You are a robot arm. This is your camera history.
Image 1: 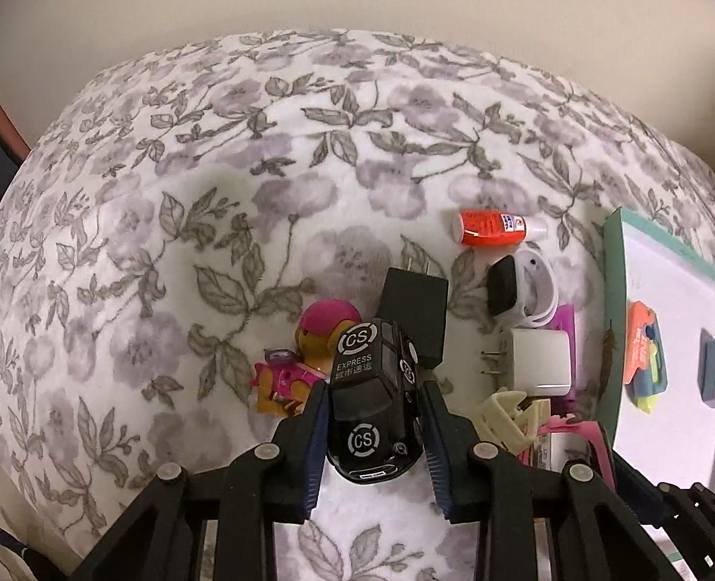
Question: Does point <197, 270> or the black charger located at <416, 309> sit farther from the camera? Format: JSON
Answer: {"answer": "point <197, 270>"}

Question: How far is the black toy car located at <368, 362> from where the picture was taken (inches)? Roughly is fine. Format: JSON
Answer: {"answer_in": 5}

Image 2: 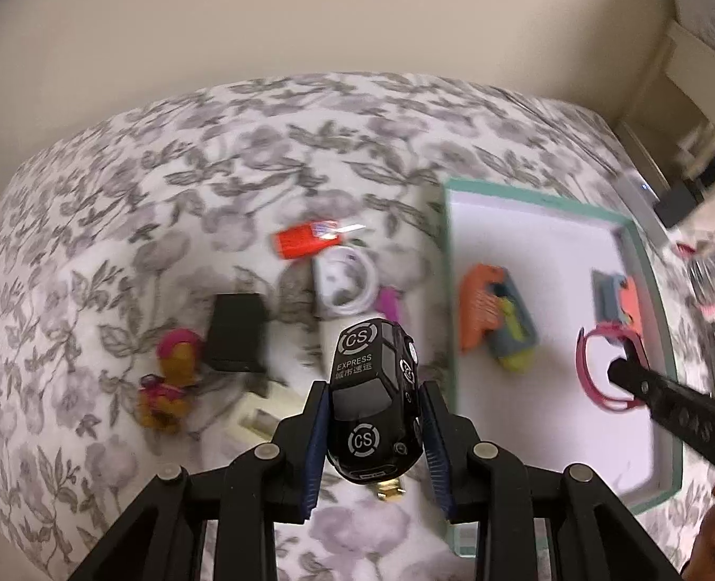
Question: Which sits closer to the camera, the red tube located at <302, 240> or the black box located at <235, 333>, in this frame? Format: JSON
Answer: {"answer": "black box"}

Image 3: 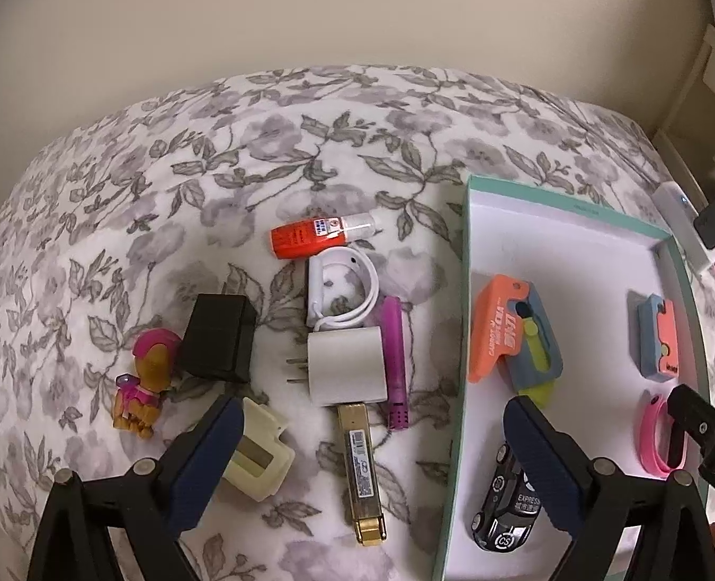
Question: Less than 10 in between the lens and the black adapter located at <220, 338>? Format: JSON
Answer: {"answer": true}

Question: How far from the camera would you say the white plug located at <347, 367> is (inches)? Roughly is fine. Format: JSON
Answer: {"answer_in": 7}

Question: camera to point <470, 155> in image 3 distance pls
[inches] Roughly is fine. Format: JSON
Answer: {"answer_in": 11}

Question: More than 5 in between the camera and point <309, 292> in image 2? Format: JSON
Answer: {"answer": true}

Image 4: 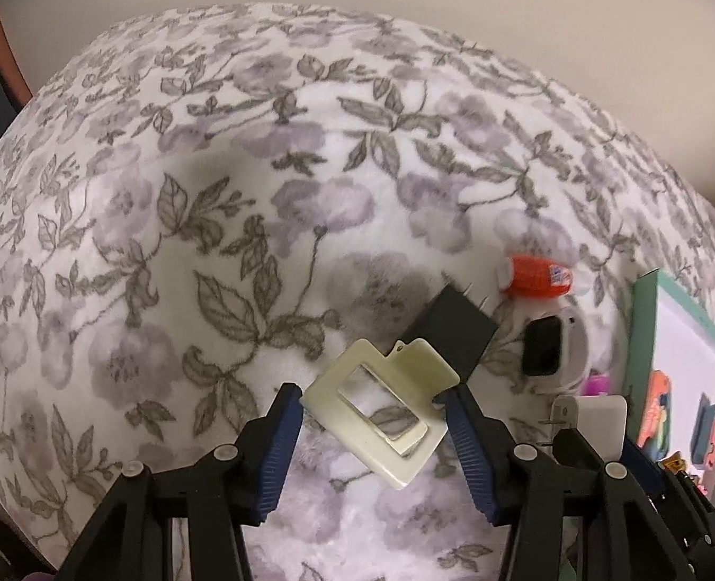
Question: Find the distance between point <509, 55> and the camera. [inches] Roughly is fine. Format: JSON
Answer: {"answer_in": 12}

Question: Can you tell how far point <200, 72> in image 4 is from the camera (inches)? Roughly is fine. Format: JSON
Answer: {"answer_in": 10}

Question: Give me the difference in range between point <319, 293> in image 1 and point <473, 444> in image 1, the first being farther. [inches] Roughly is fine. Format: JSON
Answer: {"answer_in": 5}

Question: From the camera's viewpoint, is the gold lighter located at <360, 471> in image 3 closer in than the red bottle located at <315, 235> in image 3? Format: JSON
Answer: {"answer": true}

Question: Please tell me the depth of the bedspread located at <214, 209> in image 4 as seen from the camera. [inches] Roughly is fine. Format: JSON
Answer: {"answer_in": 8}

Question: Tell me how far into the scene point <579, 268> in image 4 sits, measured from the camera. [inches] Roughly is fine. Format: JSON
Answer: {"answer_in": 8}

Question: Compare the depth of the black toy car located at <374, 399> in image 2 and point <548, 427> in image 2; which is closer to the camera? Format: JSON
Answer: {"answer": "black toy car located at <374, 399> in image 2"}

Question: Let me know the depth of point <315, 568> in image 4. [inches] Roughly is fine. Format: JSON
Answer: {"answer_in": 5}

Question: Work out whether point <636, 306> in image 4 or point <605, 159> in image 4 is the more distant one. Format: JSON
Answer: {"answer": "point <605, 159> in image 4"}

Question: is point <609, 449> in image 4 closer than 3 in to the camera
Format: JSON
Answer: {"answer": false}

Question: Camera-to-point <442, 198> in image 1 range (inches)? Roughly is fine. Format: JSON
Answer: {"answer_in": 9}

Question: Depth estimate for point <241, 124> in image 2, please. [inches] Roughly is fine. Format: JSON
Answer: {"answer_in": 14}

